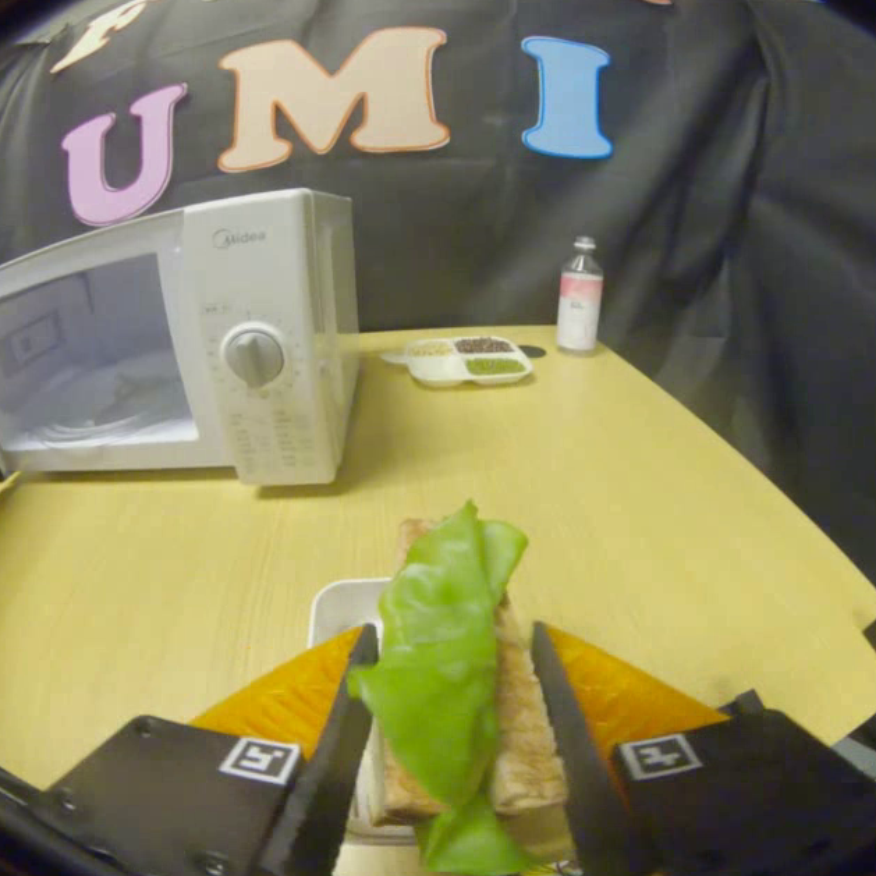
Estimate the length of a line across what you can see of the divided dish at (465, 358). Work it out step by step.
Actual span: about 17.7 cm
Edges: (397, 364), (528, 358)
Span in the image = sqrt((528 - 397)^2 + (364 - 358)^2) = 131 px
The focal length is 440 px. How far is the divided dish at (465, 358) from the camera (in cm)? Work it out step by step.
Distance = focal length * actual span / span in the image = 440 * 17.7 / 131 = 59.5 cm
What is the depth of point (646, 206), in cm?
62.4
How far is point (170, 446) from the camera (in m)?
0.34
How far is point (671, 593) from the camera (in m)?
0.27
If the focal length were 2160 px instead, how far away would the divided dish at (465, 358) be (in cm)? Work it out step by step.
Distance = focal length * actual span / span in the image = 2160 * 17.7 / 131 = 291.8 cm
